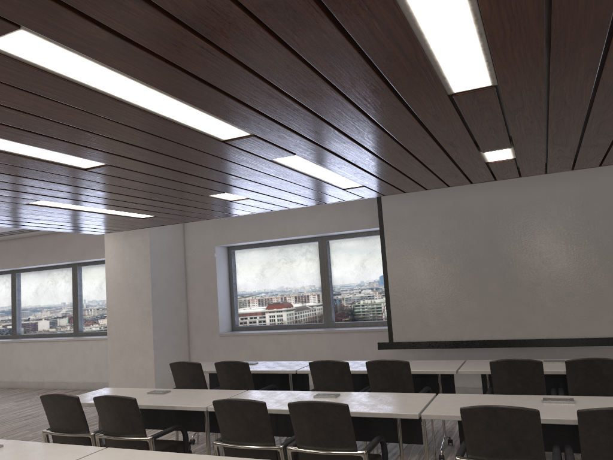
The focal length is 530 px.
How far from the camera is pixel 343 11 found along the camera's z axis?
5.67 ft

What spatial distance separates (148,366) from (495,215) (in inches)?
213

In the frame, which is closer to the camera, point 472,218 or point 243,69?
point 243,69

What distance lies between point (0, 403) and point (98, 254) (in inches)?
113

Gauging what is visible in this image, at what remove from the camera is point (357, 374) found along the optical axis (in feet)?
17.9

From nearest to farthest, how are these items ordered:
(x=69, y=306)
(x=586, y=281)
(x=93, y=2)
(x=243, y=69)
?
(x=93, y=2) → (x=243, y=69) → (x=586, y=281) → (x=69, y=306)

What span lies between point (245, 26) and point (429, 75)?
92 cm

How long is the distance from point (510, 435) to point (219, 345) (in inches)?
253

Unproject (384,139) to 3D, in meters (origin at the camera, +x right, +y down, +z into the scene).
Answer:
(0.48, -0.57, 3.32)

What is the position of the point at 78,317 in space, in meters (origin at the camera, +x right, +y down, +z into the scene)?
(-4.43, 1.69, 10.32)

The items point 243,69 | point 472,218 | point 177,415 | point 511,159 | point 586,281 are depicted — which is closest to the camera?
point 243,69

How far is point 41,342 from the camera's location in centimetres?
1016

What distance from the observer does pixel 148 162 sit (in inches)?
137

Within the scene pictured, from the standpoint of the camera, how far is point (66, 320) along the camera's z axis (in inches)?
414

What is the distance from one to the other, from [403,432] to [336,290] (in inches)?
178

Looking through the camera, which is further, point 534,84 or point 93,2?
point 534,84

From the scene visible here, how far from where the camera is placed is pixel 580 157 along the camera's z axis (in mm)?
4303

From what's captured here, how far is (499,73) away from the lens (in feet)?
7.75

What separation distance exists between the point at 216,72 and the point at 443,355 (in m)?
5.90

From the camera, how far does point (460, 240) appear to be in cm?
649

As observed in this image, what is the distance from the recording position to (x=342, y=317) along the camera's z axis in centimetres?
816

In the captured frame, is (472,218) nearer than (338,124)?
No

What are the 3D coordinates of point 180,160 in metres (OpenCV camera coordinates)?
(-0.83, -0.46, 3.51)
